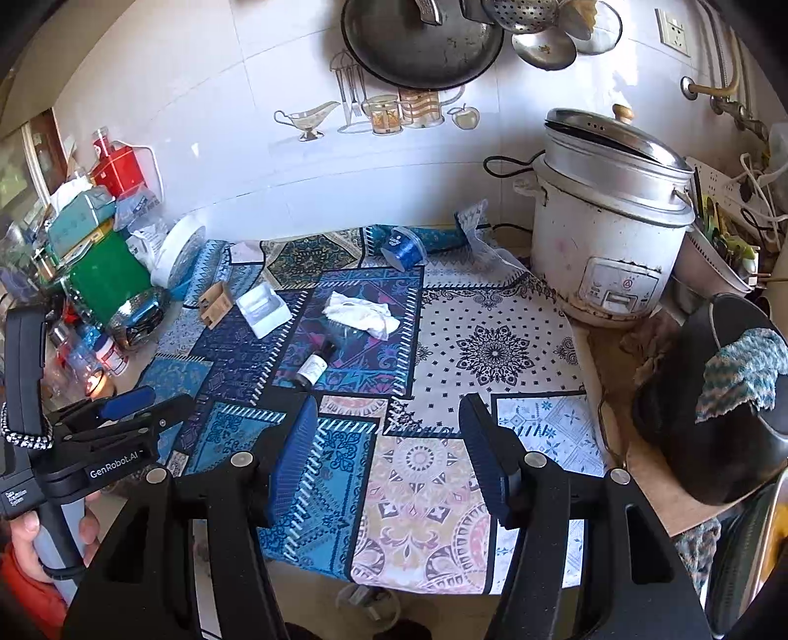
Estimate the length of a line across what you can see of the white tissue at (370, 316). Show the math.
Actual size: about 10.2 cm
Edge pixels: (328, 299), (397, 327)
Apparent size = sqrt((397 - 328)^2 + (327 - 299)^2) = 74 px
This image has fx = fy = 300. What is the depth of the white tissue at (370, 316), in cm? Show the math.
Depth = focal length * actual size / apparent size = 300 * 10.2 / 74 = 41.4 cm
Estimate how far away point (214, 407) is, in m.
0.387
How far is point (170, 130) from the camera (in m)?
0.452
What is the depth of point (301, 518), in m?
0.267
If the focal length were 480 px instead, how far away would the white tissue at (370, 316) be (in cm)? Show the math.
Depth = focal length * actual size / apparent size = 480 * 10.2 / 74 = 66.2 cm
